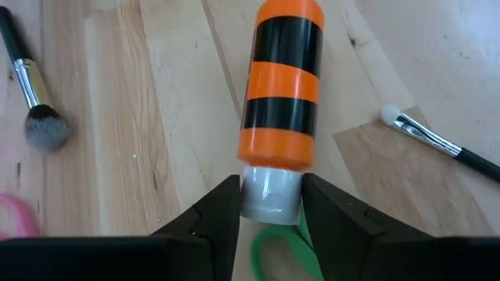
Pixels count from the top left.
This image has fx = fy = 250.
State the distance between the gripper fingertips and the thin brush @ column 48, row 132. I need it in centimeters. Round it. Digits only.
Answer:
13
